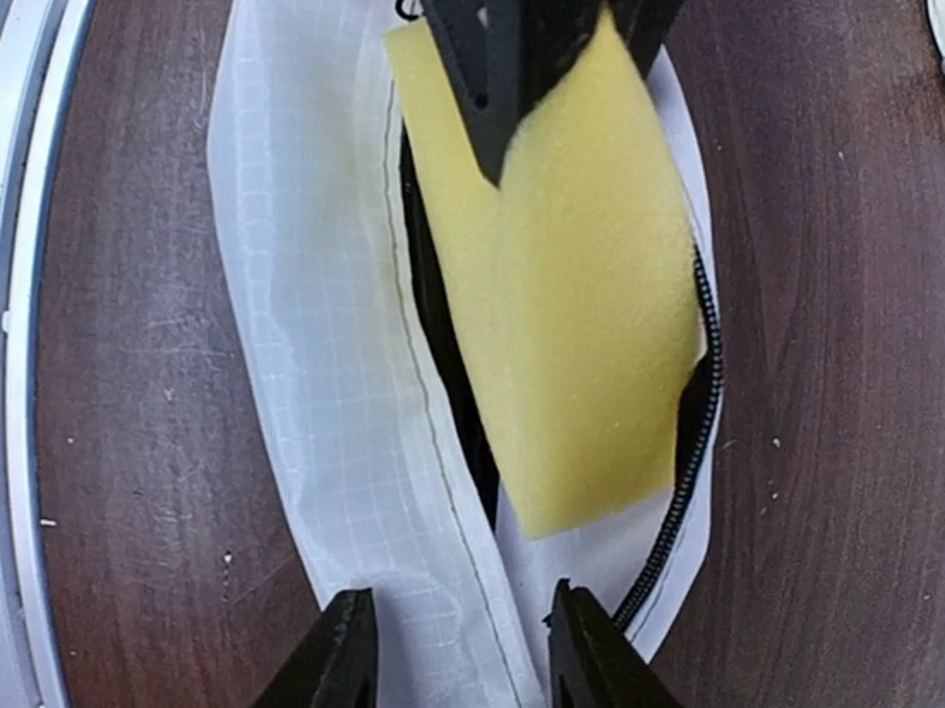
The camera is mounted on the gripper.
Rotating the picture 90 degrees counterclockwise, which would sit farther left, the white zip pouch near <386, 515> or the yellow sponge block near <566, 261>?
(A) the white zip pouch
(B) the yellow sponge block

B

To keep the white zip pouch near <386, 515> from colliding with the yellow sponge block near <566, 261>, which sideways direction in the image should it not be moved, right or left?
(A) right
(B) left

A

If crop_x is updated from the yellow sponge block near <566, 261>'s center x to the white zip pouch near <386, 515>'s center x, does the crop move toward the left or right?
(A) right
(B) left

B

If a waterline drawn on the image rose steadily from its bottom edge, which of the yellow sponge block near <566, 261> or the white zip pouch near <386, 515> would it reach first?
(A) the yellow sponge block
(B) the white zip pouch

B

